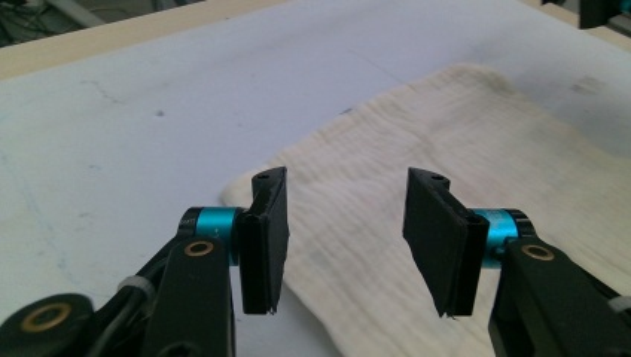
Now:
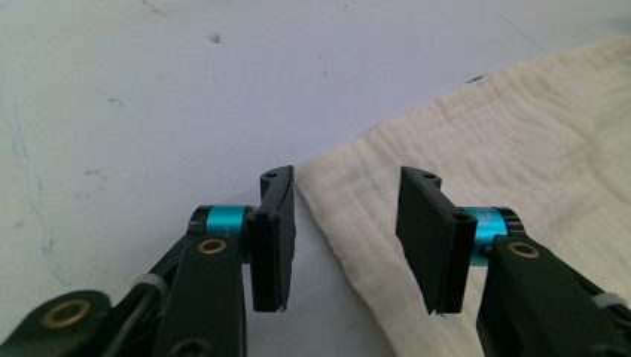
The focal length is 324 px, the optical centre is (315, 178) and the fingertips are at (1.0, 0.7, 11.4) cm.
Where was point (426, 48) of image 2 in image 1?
[311, 94]
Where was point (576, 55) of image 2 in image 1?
[422, 82]
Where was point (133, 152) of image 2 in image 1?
[111, 198]
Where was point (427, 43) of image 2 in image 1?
[312, 91]
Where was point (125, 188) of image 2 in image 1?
[109, 221]
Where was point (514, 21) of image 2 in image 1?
[377, 64]
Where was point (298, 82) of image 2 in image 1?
[221, 133]
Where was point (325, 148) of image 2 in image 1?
[241, 173]
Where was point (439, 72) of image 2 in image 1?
[321, 109]
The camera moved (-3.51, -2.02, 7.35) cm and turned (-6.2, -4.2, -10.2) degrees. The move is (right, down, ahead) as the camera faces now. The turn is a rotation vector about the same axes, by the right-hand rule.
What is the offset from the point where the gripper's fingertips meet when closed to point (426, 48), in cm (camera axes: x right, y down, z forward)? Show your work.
Same point in image 1: (311, 94)
Lens distortion: small
With the camera's turn undone = (311, 94) rotated by (6.2, 4.2, 10.2) degrees = (354, 58)
Parallax in x = 354 - 426 = -72 px
Pixels from centre = 354 - 315 = 39 px
Depth = (focal length × move right - pixels from centre × move ahead) / parallax = (324 × (-3.51) - 39 × 7.35) / (-72) = (-1137.24 - 286.65) / (-72) = -1423.89 / (-72) = 19.8 cm
Right of the camera = (x - centre x) × depth / focal length = (426 - 315) × 19.8 / 324 = 6.8 cm
Down from the camera = (y - centre y) × depth / focal length = (48 - 178) × 19.8 / 324 = -7.9 cm
From the fingertips = (right, down, depth) - fingertips = (6.8, -7.9, 19.8) - (1.0, 0.7, 11.4) = (5.8, -8.6, 8.4) cm
Would closing now pinch that exact spot? no
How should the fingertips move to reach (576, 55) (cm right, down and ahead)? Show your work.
Same point in image 1: (422, 82)
Lens distortion: small
With the camera's turn undone = (422, 82) rotated by (6.2, 4.2, 10.2) degrees = (473, 63)
Parallax in x = 473 - 576 = -103 px
Pixels from centre = 473 - 315 = 158 px
Depth = (focal length × move right - pixels from centre × move ahead) / parallax = (324 × (-3.51) - 158 × 7.35) / (-103) = (-1137.24 - 1161.3) / (-103) = -2298.54 / (-103) = 22.3 cm
Right of the camera ≈ 18.2 cm
Down from the camera ≈ -8.6 cm
From the fingertips = (right, down, depth) - fingertips = (18.2, -8.6, 22.3) - (1.0, 0.7, 11.4) = (17.2, -9.3, 10.9) cm
Would closing now pinch that exact spot? no
